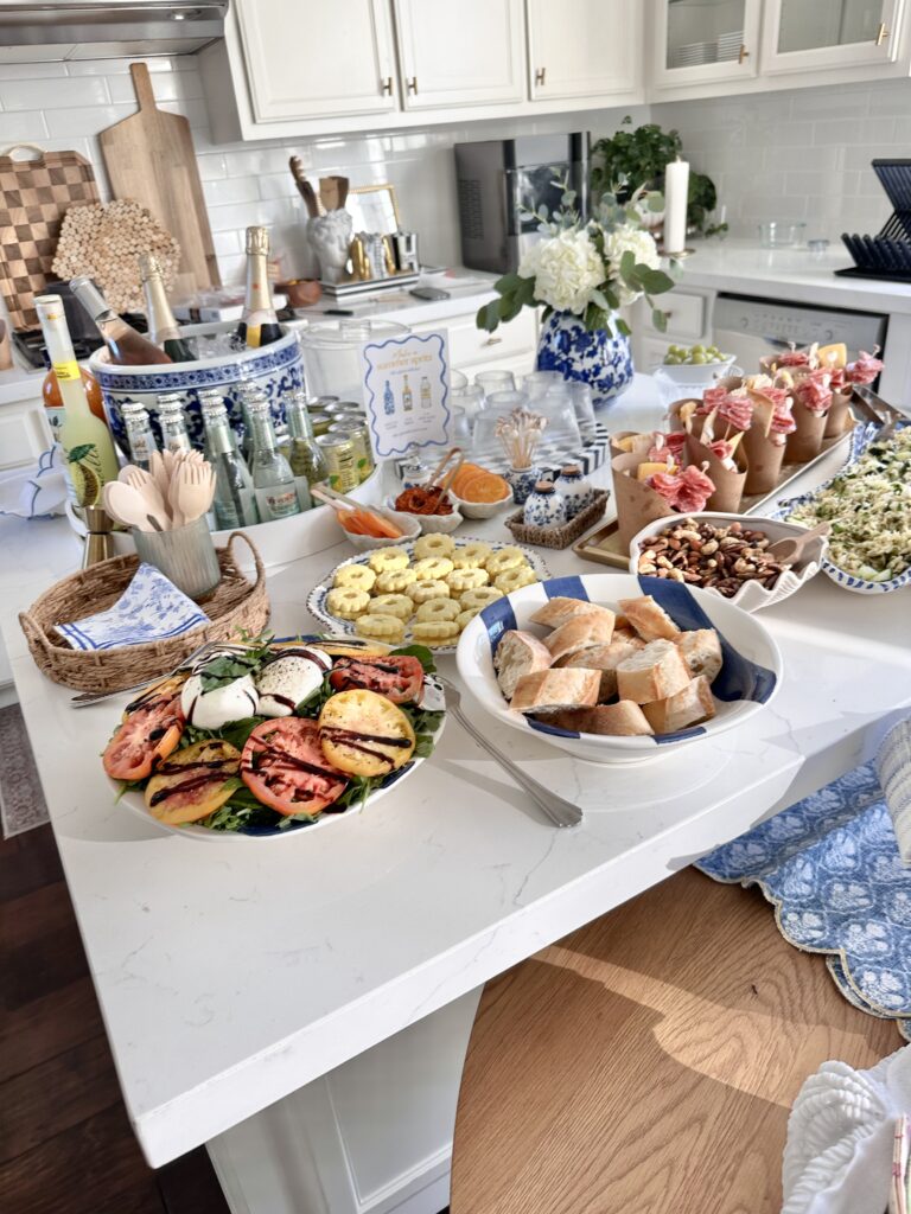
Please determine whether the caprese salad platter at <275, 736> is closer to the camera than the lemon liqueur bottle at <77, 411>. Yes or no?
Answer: Yes
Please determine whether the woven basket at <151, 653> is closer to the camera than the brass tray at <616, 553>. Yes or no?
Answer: Yes
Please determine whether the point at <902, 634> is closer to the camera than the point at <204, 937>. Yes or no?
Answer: No
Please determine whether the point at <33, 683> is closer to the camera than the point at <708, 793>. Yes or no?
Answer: No
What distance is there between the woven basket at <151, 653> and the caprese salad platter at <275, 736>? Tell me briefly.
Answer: That's roughly 0.31 m.
